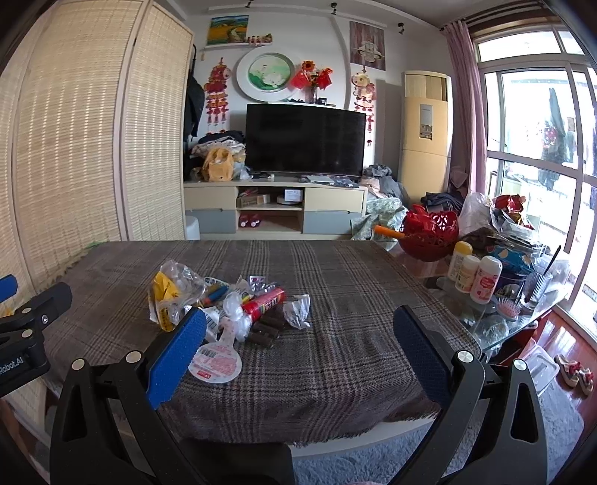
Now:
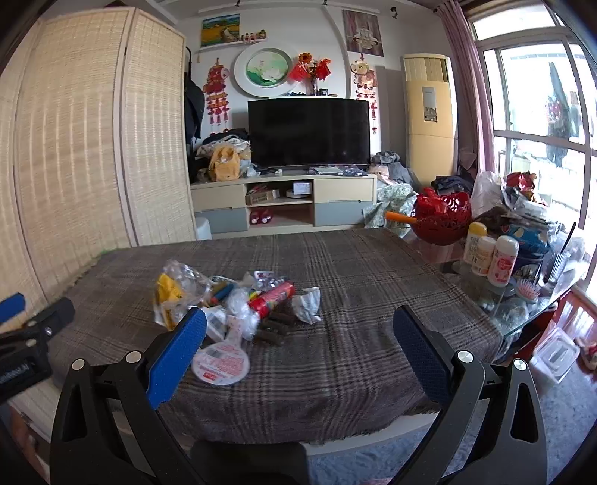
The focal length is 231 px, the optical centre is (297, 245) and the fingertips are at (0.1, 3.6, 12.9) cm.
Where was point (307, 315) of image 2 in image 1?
[297, 321]
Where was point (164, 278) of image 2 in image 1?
[160, 276]
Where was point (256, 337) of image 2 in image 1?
[247, 339]
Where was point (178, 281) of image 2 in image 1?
[174, 280]
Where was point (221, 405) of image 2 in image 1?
[213, 403]
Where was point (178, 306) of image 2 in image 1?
[175, 305]
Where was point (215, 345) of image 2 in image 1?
[208, 345]
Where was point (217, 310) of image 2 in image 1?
[211, 311]
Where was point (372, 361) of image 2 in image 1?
[358, 367]
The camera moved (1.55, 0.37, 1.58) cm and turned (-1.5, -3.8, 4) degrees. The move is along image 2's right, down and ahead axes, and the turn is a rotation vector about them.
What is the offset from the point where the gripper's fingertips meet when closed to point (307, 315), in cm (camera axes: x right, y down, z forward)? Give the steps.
In image 1: (297, 321)
Lens distortion: small
With the camera's turn undone = (297, 321) rotated by (1.5, 3.8, -4) degrees = (317, 314)
Parallax in x = 317 − 307 = 10 px
Pixels from centre = 317 − 297 = 20 px
Depth = (focal length × move right − pixels from centre × move ahead) ÷ parallax = (231 × 1.55 − 20 × 1.58) ÷ 10 = (358.05 − 31.6) ÷ 10 = 326.45 ÷ 10 = 32.6 cm
Right of the camera ≈ 1.4 cm
Down from the camera ≈ 10.3 cm
From the fingertips = (right, down, depth) − fingertips = (1.4, 10.3, 32.6) − (0.1, 3.6, 12.9) = (1.3, 6.7, 19.7) cm
If I closed now, would that point be between the fingertips? no
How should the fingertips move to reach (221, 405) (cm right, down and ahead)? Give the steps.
In image 1: (213, 403)
Lens distortion: significant, but it mostly cancels in the depth
With the camera's turn undone = (213, 403) rotated by (1.5, 3.8, -4) degrees = (242, 396)
Parallax in x = 242 − 221 = 21 px
Pixels from centre = 242 − 297 = -55 px
Depth = (focal length × move right − pixels from centre × move ahead) ÷ parallax = (231 × 1.55 − (-55) × 1.58) ÷ 21 = (358.05 − (-86.9)) ÷ 21 = 444.95 ÷ 21 = 21.2 cm
Right of the camera ≈ -9.0 cm
Down from the camera ≈ 18.8 cm
From the fingertips = (right, down, depth) − fingertips = (-9.0, 18.8, 21.2) − (0.1, 3.6, 12.9) = (-9.1, 15.2, 8.3) cm
If I closed now, would that point be between the fingertips? no
